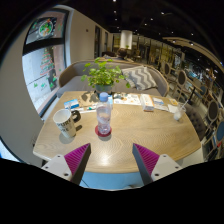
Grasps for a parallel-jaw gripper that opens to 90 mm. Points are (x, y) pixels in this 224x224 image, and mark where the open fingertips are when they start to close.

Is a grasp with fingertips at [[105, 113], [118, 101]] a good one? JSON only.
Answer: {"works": false, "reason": "misses"}

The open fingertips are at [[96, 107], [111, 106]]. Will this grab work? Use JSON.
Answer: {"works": false, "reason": "slips"}

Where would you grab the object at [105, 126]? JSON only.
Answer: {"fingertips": [[96, 103], [111, 103]]}

